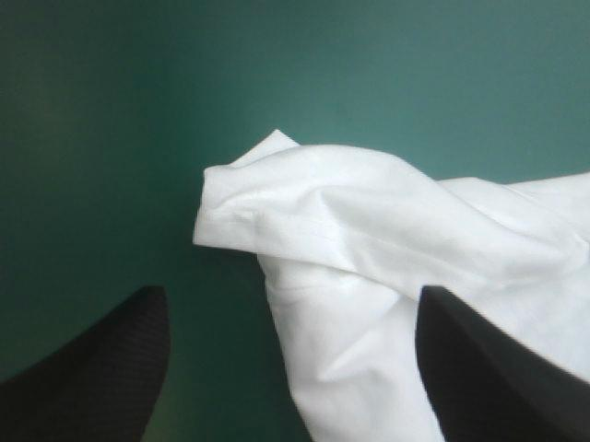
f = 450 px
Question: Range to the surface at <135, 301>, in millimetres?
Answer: 105mm

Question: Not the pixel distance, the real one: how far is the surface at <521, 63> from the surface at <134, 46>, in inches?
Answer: 8.9in

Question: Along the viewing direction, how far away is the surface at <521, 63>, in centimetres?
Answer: 26.2cm

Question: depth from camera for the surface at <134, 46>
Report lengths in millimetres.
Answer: 274mm

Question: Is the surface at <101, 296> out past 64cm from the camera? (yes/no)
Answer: no

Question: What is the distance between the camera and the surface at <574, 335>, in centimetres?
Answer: 23.6cm

